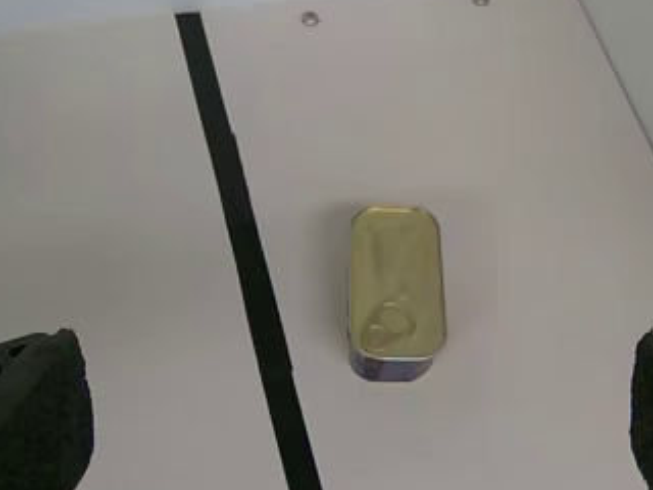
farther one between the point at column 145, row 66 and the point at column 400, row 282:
The point at column 145, row 66
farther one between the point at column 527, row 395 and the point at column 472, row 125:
The point at column 472, row 125
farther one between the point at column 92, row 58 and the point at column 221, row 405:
The point at column 92, row 58
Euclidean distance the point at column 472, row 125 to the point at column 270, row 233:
0.174 metres
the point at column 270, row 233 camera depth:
0.537 metres
